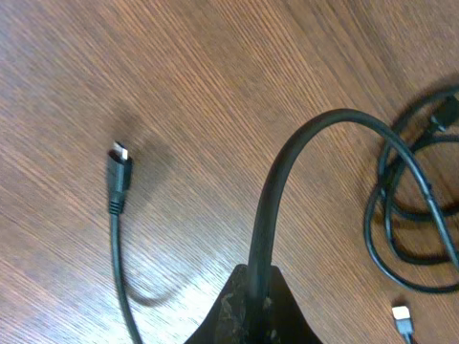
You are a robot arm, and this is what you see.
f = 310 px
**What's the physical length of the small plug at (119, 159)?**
43 mm.

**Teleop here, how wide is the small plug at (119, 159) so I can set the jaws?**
14 mm.

